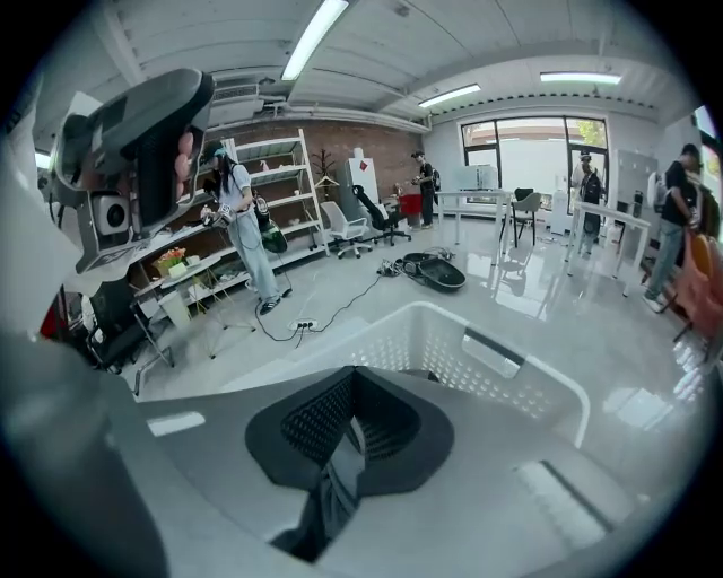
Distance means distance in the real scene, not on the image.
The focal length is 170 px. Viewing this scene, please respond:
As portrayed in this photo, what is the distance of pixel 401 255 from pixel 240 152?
106.91 inches

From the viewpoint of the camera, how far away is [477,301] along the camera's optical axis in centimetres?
119.1

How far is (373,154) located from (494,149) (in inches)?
120.69

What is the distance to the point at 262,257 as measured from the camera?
1497 mm

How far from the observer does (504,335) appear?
864 mm

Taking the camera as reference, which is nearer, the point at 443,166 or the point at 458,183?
the point at 458,183

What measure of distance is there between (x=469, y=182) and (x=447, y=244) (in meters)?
1.070

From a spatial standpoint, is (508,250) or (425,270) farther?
(508,250)

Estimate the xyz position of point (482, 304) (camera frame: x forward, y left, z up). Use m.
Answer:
(1.154, -0.954, -0.149)

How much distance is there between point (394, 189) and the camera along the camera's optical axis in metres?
3.989

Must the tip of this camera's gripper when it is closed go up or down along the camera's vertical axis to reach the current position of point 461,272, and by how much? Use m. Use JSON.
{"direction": "up", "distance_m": 0.163}

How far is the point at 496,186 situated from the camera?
140.2 centimetres

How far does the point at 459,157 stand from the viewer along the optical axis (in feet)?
11.522

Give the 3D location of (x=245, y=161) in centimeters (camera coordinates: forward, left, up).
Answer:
(211.9, 186.5, 201.6)

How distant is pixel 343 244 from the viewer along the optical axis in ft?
10.468

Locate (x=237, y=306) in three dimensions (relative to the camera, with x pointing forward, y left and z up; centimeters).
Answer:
(177.1, 144.9, -25.4)

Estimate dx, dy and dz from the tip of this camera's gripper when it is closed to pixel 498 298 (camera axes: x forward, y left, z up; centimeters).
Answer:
(106.0, -113.8, -5.7)

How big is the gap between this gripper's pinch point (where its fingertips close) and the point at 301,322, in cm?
134.0

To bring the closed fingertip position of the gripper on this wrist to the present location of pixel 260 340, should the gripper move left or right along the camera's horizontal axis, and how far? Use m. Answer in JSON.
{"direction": "left", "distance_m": 0.783}

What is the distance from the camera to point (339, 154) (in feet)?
9.716

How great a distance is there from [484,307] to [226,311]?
8.494ft

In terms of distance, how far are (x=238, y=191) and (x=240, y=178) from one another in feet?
0.347

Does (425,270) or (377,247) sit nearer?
(425,270)

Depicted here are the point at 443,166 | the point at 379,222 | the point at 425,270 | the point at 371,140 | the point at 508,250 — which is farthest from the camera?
the point at 443,166

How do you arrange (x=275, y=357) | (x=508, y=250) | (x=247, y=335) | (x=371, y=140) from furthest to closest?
(x=371, y=140) → (x=508, y=250) → (x=247, y=335) → (x=275, y=357)

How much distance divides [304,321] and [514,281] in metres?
1.961

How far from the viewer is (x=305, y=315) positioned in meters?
1.419
